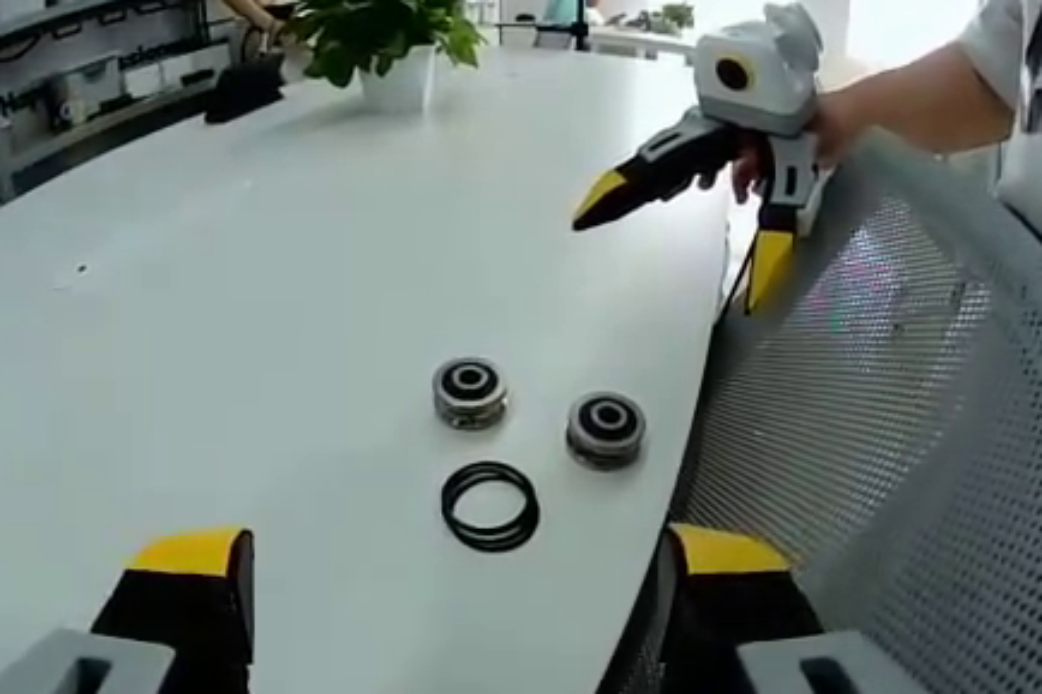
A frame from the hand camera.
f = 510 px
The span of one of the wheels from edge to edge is 4.1 cm.
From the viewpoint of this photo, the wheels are 27.5 cm away.
